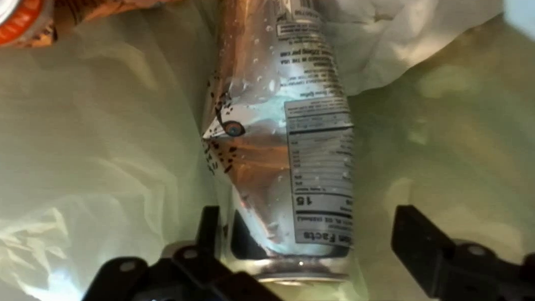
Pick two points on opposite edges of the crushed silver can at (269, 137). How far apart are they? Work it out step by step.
True span ≈ 6.4 cm
Opposite edges: (202, 137), (352, 137)
Span in the image = 352 - 202 = 150 px
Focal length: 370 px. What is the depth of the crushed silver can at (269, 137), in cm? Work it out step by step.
Distance from the camera = focal length * true span / span in the image = 370 * 6.4 / 150 = 15.8 cm
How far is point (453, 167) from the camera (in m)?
0.171
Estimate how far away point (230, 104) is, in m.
0.158
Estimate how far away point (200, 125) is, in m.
0.180
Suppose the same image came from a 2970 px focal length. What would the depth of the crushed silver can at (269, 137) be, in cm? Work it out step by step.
Distance from the camera = focal length * true span / span in the image = 2970 * 6.4 / 150 = 126.7 cm
